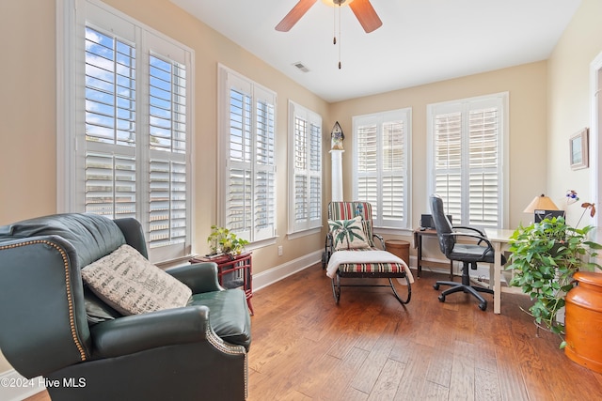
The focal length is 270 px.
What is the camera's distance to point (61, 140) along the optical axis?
168 centimetres

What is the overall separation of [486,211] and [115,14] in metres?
4.37

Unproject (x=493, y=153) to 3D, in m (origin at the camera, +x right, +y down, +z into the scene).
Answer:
(2.53, -0.62, 3.56)

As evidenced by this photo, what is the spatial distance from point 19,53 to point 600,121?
151 inches

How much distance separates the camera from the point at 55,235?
1.11 m

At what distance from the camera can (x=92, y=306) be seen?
1.17 metres

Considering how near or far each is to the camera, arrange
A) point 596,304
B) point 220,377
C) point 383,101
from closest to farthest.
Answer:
point 220,377, point 596,304, point 383,101

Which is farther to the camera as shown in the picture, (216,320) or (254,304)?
(254,304)

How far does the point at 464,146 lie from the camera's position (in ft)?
12.2

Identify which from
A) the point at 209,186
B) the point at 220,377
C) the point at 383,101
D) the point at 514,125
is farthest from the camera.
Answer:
the point at 383,101

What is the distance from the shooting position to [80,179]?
5.75 feet

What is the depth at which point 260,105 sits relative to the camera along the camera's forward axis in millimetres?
3219

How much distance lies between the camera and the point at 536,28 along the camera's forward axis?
8.64 ft

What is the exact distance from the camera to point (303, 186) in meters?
4.05

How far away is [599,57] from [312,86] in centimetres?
297

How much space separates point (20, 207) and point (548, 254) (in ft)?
11.5

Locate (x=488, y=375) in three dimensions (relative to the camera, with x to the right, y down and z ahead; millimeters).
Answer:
(1169, 1090, 1689)

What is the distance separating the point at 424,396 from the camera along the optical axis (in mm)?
1512

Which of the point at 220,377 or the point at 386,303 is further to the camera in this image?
the point at 386,303

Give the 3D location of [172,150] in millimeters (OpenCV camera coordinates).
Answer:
(-1084, -421, 2291)

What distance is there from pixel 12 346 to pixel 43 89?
56.9 inches

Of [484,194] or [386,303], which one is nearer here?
[386,303]

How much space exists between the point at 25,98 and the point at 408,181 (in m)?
4.09
